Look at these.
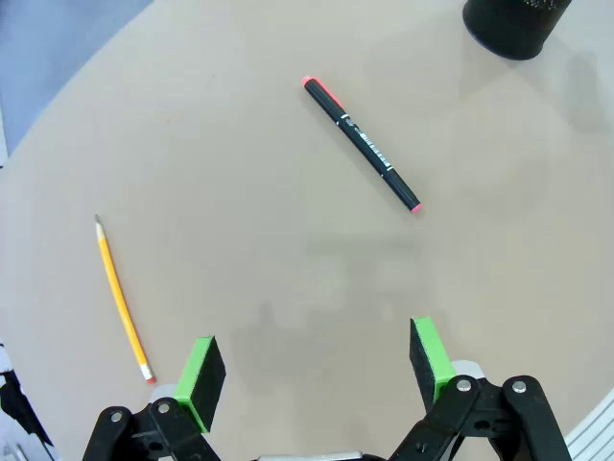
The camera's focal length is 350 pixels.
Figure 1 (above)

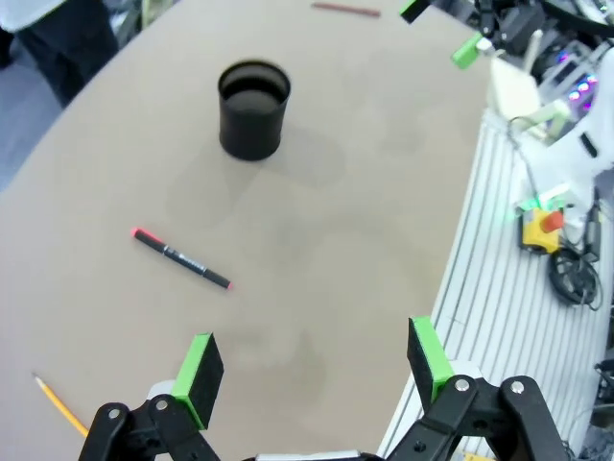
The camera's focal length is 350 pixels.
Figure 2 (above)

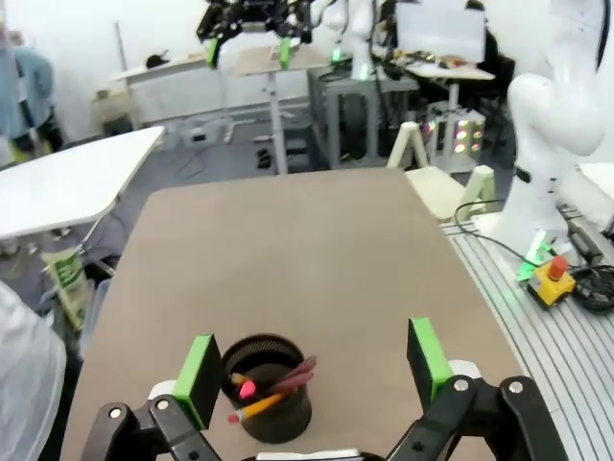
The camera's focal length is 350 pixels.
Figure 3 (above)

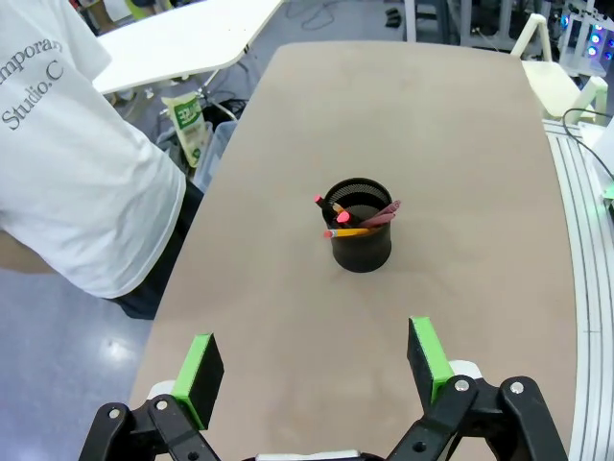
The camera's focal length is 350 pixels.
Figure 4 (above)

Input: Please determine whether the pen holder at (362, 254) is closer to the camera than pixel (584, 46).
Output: Yes
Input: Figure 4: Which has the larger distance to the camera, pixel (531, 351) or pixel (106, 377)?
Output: Pixel (106, 377)
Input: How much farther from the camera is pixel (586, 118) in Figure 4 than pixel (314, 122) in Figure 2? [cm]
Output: 24 centimetres
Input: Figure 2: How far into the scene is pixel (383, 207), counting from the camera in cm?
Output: 46 centimetres
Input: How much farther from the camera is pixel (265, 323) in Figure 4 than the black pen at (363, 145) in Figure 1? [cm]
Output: 21 centimetres
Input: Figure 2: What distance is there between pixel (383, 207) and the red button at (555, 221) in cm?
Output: 40 centimetres
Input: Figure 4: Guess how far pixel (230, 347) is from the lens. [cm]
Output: 45 centimetres
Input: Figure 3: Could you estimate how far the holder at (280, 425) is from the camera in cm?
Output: 31 centimetres
